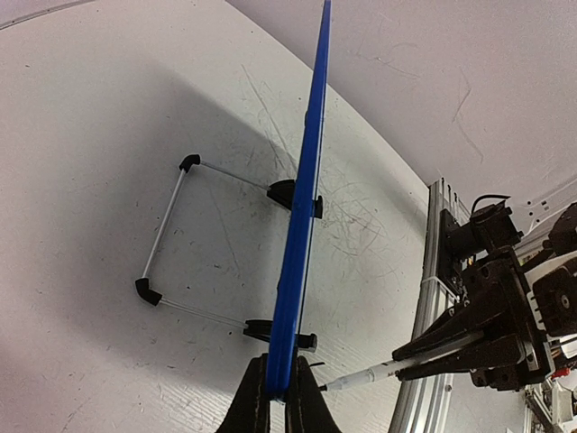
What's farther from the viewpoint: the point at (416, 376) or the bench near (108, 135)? the bench near (108, 135)
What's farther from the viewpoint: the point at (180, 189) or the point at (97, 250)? the point at (180, 189)
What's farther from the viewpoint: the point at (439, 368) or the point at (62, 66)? the point at (62, 66)
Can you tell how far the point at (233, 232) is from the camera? 308 mm
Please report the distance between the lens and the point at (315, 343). 280 mm
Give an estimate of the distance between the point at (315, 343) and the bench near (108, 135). 294 mm
